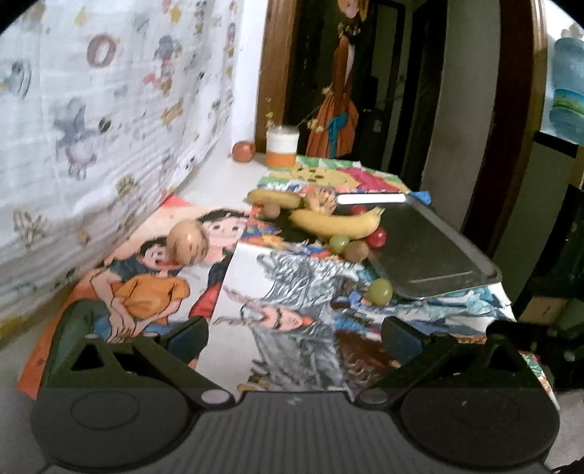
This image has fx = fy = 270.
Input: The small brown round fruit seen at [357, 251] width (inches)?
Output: 1.2
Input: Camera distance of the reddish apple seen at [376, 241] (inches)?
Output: 14.4
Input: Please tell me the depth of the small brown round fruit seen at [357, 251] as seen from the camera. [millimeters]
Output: 324
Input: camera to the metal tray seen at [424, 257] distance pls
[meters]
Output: 0.366
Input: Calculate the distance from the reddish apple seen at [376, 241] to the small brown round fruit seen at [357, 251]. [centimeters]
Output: 5.8
